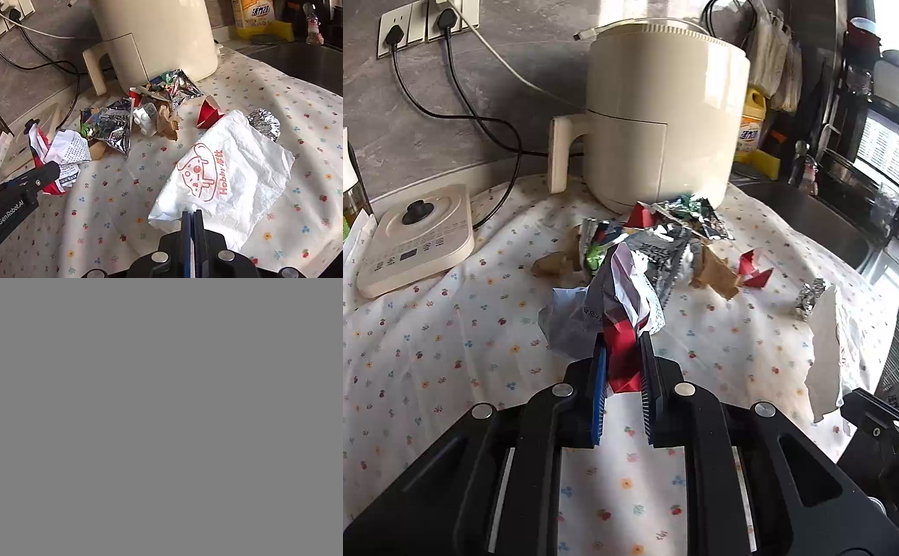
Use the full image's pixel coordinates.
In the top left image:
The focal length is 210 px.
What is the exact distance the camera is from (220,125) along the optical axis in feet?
0.522

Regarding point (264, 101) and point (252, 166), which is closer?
point (252, 166)

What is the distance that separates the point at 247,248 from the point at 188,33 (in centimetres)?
33.3

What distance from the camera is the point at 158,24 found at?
30.6cm

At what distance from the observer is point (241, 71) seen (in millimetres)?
361

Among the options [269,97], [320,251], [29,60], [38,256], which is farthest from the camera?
[29,60]

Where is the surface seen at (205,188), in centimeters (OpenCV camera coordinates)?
(2.2, 3.2, 12.9)

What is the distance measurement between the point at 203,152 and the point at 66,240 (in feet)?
0.601

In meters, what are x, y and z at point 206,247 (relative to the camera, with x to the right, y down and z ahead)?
(0.015, 0.046, 0.078)

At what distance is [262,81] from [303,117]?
0.335ft

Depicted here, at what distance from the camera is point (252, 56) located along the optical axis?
19.47 inches

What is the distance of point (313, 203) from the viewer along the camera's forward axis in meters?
0.151

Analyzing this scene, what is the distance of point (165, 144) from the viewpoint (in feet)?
0.908

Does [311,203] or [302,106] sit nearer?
[311,203]

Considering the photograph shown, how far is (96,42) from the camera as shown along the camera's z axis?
1.659ft

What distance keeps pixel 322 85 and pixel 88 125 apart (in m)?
0.625

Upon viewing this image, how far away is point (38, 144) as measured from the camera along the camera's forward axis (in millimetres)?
175
